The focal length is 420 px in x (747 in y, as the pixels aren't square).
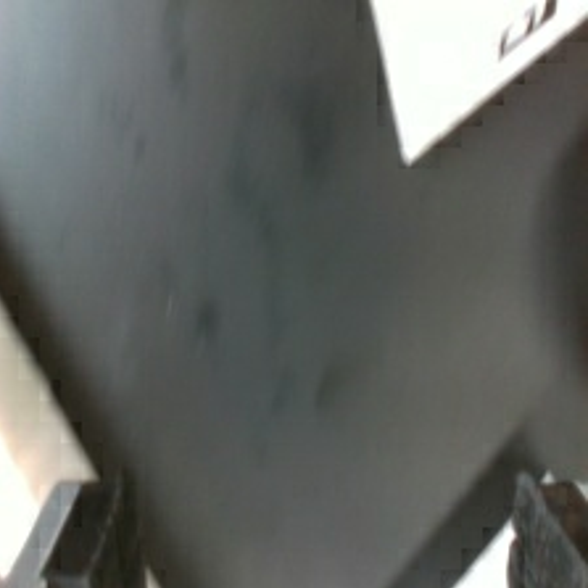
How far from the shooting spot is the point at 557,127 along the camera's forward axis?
158 millimetres

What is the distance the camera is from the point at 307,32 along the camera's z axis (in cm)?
15.6

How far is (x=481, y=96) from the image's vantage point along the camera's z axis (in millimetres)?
157

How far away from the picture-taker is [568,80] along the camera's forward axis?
156 mm

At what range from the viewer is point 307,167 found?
0.536ft

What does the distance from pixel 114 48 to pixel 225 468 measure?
0.10 metres

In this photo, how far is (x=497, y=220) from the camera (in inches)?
6.44

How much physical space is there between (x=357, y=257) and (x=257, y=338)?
0.05 m

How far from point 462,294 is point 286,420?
0.08m

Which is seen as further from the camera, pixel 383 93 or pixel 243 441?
pixel 243 441

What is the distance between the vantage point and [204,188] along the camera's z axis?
0.17 m

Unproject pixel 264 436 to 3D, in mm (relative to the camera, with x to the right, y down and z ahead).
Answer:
(-13, 35, 180)

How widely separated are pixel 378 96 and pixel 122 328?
117 millimetres

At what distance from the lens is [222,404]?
0.18 metres

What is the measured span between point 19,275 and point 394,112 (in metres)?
0.16

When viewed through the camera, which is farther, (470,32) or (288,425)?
(288,425)

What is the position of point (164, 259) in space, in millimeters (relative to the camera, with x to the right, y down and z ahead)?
(-53, -8, 170)

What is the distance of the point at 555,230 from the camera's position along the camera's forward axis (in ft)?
0.54

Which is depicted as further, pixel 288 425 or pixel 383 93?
pixel 288 425

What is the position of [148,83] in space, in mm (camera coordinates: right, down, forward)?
(-56, -46, 161)

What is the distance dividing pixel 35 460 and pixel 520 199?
7.69 inches
